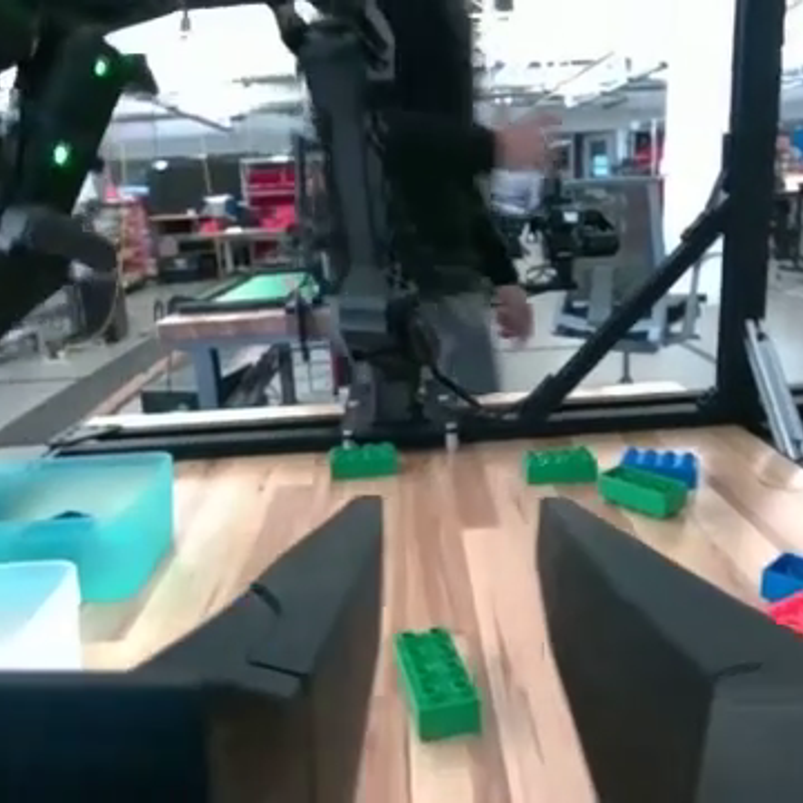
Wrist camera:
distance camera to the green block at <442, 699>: 35 cm
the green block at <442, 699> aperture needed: 3 cm
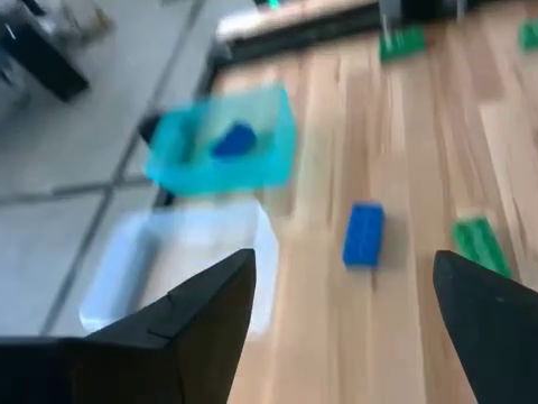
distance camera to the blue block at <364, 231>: 36 cm
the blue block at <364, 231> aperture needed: 3 cm
